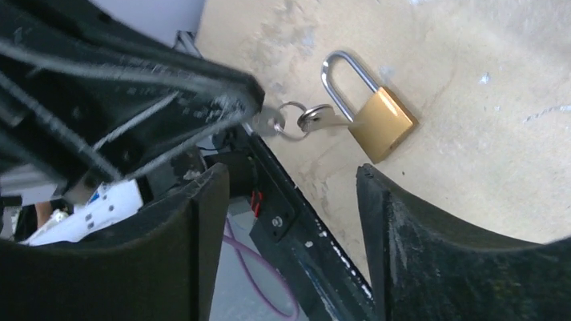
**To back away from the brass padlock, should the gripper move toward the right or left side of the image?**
left

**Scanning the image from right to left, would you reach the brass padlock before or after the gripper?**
before

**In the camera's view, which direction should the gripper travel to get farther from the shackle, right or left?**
left

